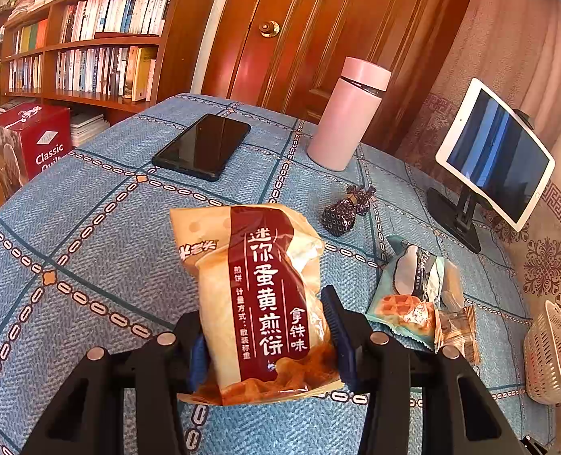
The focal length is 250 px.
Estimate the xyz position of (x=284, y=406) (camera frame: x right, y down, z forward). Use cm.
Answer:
(0.3, 10.0, 11.2)

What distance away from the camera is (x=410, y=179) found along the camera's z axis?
0.446m

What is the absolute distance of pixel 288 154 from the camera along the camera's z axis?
1.072ft

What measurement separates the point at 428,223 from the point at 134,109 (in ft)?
3.025

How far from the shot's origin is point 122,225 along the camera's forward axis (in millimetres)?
161

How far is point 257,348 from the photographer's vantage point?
8.1cm

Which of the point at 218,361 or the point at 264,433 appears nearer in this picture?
the point at 218,361

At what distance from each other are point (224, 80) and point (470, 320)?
1.011 meters

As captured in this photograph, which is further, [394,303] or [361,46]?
[361,46]

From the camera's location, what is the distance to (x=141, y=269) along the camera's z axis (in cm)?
14.3

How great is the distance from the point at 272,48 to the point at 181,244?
0.915m

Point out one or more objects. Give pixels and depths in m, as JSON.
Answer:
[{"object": "crinkly foil biscuit packet", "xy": [261, 296], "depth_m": 0.087}]

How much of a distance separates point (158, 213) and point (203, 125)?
0.180m

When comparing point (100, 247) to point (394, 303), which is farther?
point (394, 303)

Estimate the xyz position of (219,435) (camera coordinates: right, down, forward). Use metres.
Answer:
(-0.030, 0.106, 0.089)

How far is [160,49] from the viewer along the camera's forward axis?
0.544m

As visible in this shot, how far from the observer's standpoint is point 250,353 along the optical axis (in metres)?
0.080

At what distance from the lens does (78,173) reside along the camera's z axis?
0.178m
